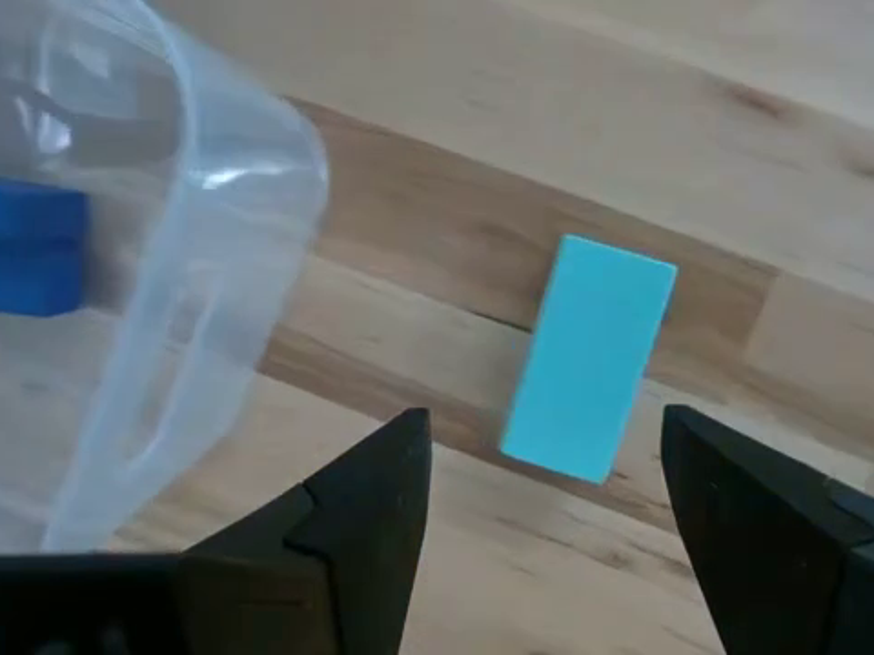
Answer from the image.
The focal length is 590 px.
[request] Which way across the photo must the white bin @ (x=68, y=408) be dragged so that it reaches the blue block @ (x=609, y=290)? Answer right or left.
Options: right | left
[reply] right
[request] Compared to the blue block @ (x=609, y=290), is the white bin @ (x=68, y=408) down or up on screen?
Options: down | up
[reply] down
[request] Determine whether a 70 mm forward translation of the gripper moves the fingertips beyond the point level with the blue block @ (x=609, y=290).
Options: Yes | No
[reply] Yes
